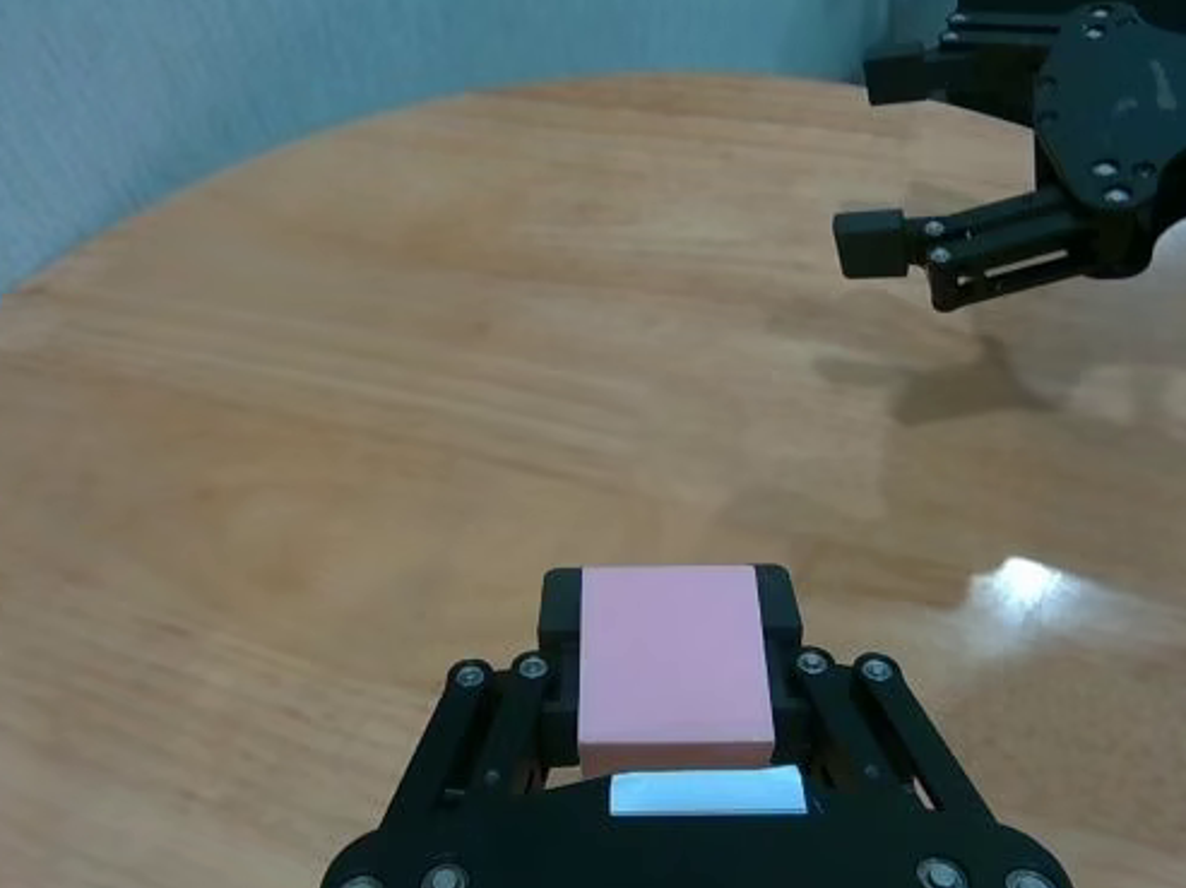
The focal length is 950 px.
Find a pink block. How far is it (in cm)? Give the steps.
Position in the image: (674, 670)
Edge pixels: (581, 673), (764, 662)
Apparent size = √((764 - 581)² + (673 - 662)²) = 183 px
Actual size ≈ 2.8 cm
Distance = focal length · actual size / apparent size = 950 · 2.8 / 183 = 14.5 cm
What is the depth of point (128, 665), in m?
0.27
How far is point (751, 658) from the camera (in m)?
0.14
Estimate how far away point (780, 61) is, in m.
1.04
